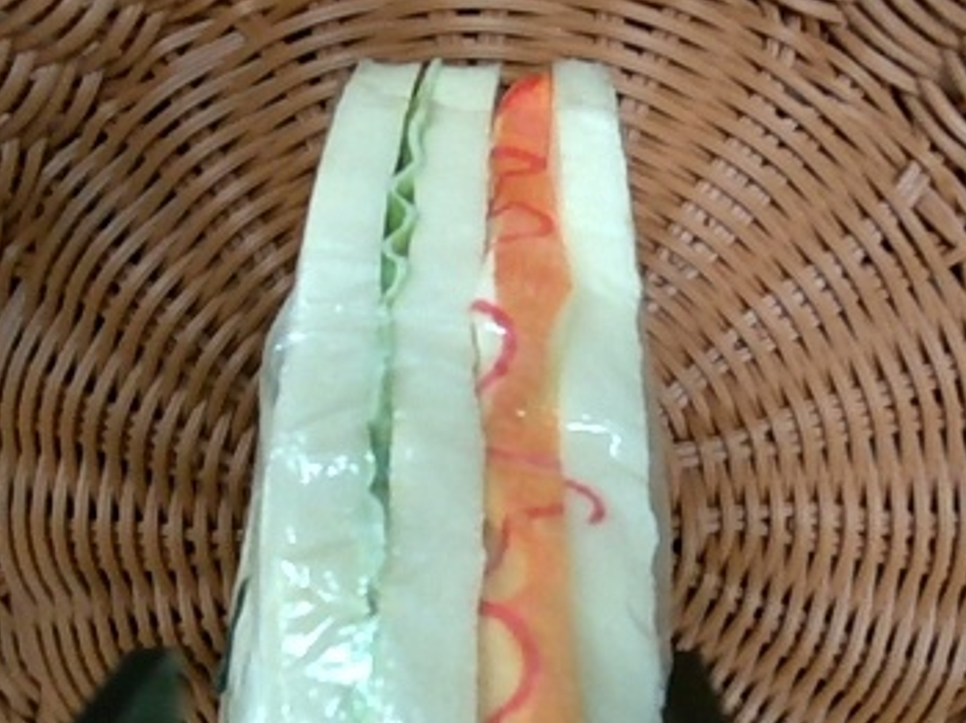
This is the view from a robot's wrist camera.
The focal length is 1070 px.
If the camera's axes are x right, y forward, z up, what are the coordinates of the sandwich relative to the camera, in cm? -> [-0.6, 12.9, -2.8]
